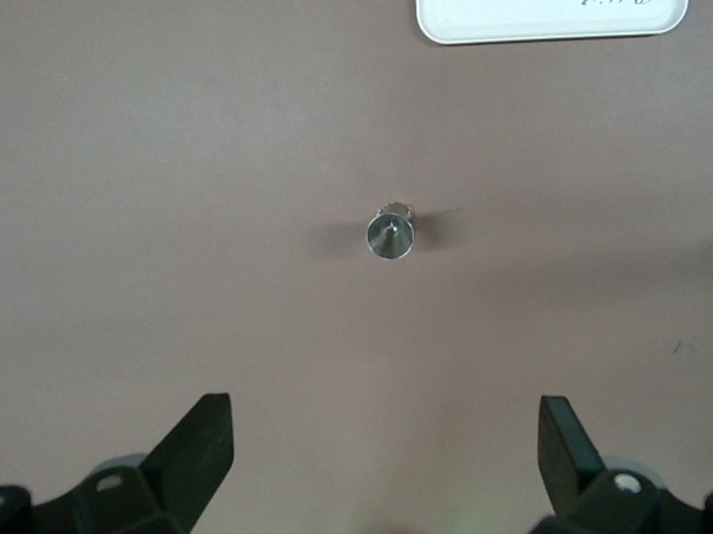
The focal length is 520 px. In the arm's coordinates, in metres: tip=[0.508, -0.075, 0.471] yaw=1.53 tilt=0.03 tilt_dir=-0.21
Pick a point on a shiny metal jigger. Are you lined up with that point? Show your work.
Shiny metal jigger: at (391, 227)
Spot straight below the gripper: (411, 239)
Gap right in the picture ≈ -0.022 m
Gap up in the picture ≈ 0.015 m
Picture right, in the arm's axes = (cos(yaw), sin(yaw)) = (cos(1.53), sin(1.53)) = (0.041, 0.999)
Picture up, in the arm's axes = (-sin(yaw), cos(yaw)) = (-0.999, 0.041)
Move = gap right × picture right + gap up × picture up = -0.022 × (0.041, 0.999) + 0.015 × (-0.999, 0.041) = (-0.016, -0.021) m
Target = tip + move = (0.508, -0.075) + (-0.016, -0.021) = (0.492, -0.096) m
Distance to move = √((-0.016)² + (-0.021)²) = 0.026 m
Lined up (within 0.02 m)? 0.026 ≥ 0.02, so no
